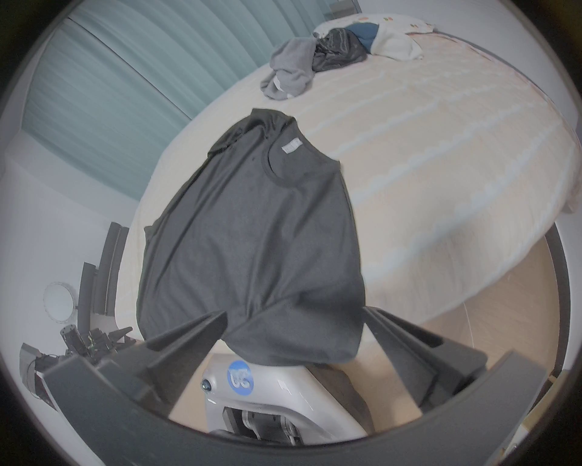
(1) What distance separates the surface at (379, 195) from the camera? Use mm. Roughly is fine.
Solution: 151
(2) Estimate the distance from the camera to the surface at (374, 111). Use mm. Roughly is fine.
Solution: 191
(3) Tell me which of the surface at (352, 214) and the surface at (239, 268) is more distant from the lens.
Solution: surface at (239, 268)
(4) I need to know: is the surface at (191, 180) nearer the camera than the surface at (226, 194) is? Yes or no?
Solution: no
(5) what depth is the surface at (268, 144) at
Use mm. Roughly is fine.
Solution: 269
